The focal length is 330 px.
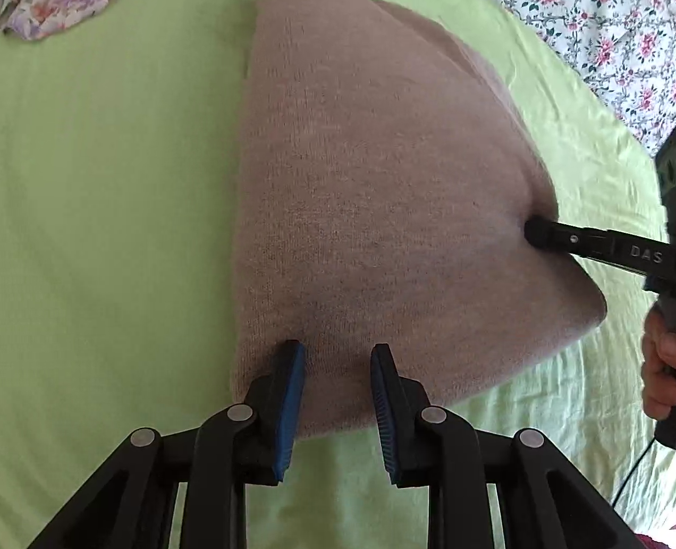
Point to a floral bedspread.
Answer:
[609,7]

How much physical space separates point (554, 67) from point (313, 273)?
1.678 feet

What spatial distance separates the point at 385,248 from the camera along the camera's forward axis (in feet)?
0.45

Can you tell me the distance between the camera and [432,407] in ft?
0.26

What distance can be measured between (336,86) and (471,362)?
0.483 feet

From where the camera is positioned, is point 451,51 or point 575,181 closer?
point 451,51

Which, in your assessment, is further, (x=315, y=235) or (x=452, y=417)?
(x=315, y=235)

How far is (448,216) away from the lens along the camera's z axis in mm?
153

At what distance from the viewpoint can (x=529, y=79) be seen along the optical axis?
0.32m

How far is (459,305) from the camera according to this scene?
0.498 ft

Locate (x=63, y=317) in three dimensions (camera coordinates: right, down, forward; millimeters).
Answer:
(-117, 19, 103)

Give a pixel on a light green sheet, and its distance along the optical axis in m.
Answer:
(78,203), 0.119 m

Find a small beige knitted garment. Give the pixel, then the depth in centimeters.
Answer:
(375, 177), 13.9 centimeters

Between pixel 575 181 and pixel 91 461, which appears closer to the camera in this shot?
pixel 91 461

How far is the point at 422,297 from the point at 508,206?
9.4 cm

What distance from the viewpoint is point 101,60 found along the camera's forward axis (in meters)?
0.14

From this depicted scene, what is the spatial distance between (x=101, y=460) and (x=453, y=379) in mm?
161

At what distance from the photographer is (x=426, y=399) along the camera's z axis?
8.8cm

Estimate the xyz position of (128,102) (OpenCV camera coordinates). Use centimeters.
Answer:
(-12.3, -10.0, 14.4)

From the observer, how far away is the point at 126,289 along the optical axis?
11.9 centimetres
